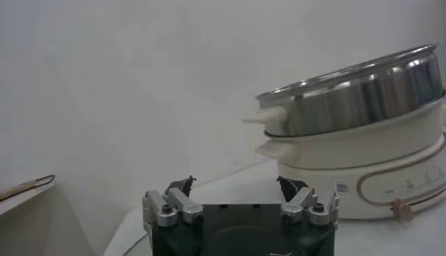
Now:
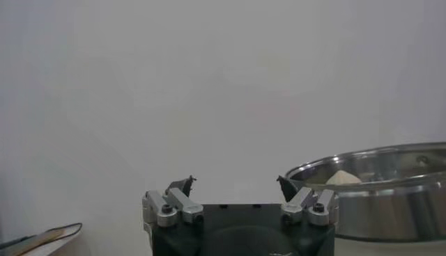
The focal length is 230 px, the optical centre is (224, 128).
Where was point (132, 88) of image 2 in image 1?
[86, 26]
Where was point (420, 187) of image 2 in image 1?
[372, 75]
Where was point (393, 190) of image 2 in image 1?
[350, 82]
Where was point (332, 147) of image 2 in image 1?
[298, 80]
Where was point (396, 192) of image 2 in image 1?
[352, 83]
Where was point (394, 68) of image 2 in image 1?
out of view
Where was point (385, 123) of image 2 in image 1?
[347, 54]
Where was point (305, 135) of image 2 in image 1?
[273, 69]
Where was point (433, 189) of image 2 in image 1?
[382, 76]
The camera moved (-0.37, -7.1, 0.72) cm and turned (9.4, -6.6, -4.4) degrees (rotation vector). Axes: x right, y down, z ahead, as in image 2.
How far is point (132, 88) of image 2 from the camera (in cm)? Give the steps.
Same point in image 1: (86, 26)
Lens distortion: small
Corrected for the turn = (86, 26) rotated by (-9.4, 6.6, 4.4) degrees = (132, 65)
Disparity in y = 65 - 88 = -23 px
Pixels from centre = 65 - 128 = -63 px
Depth = (focal length × move down - pixels from centre × move ahead) / disparity = (230 × (-7.1) - (-63) × 0.72) / (-23) = (-1633 - (-45.36)) / (-23) = -1587.64 / (-23) = 69.0 cm
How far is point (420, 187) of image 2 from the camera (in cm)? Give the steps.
Same point in image 1: (372, 75)
Lens distortion: small
Corrected for the turn = (372, 75) rotated by (-9.4, 6.6, 4.4) degrees = (411, 124)
Disparity in y = 124 - 187 = -63 px
Pixels from centre = 124 - 128 = -4 px
Depth = (focal length × move down - pixels from centre × move ahead) / disparity = (230 × (-7.1) - (-4) × 0.72) / (-63) = (-1633 - (-2.88)) / (-63) = -1630.12 / (-63) = 25.9 cm
